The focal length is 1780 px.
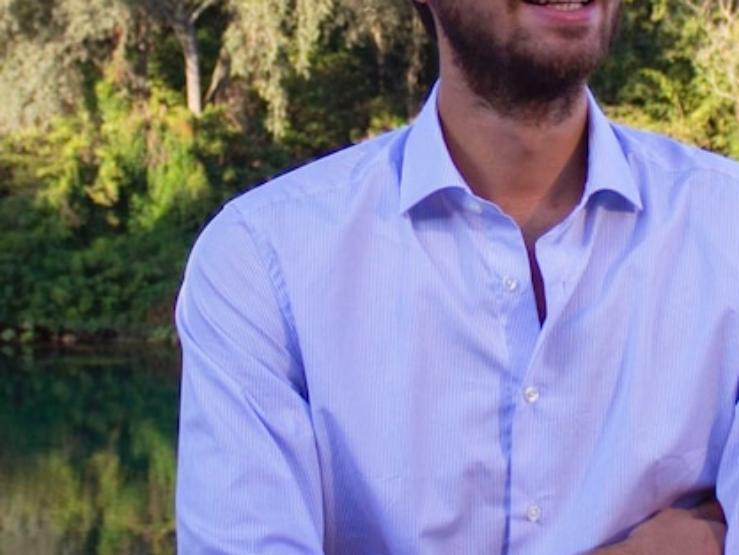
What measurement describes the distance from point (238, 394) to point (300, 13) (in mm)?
20902

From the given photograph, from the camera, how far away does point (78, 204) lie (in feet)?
75.1

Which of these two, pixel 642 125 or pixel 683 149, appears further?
pixel 642 125

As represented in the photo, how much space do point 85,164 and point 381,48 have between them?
4.18m

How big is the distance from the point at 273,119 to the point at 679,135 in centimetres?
550

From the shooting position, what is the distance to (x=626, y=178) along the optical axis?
77.5 inches

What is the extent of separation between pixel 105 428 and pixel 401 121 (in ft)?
38.7

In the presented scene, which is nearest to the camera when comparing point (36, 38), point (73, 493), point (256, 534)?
point (256, 534)

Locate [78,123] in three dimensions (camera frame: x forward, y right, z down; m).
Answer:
(23.06, -3.69, -1.97)

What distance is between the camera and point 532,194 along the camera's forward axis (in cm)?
205

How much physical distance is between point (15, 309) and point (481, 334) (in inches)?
786

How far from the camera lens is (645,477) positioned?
1.92 metres

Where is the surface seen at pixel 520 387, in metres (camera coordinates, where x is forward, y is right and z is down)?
(1.91, 0.16, 0.12)

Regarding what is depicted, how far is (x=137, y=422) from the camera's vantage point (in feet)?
50.5

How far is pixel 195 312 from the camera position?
1.99 m

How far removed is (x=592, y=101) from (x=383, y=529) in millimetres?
591

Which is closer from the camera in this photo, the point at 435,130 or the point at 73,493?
the point at 435,130

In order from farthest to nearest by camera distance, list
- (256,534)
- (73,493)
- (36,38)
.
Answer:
(36,38)
(73,493)
(256,534)

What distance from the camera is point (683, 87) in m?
25.8

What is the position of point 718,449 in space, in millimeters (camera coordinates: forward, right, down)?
(1966, 387, 192)

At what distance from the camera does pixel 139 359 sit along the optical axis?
19644mm

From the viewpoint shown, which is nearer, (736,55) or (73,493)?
(73,493)

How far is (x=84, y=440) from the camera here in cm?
1464
